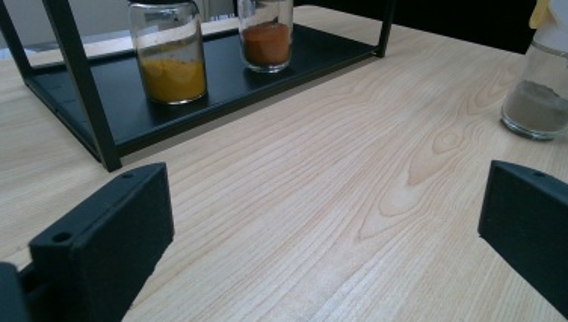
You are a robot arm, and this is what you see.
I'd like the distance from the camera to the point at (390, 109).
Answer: It's 14.1 inches away.
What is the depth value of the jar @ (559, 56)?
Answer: Roughly 10.7 inches from the viewpoint.
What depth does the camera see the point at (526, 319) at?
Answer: About 6.5 inches.
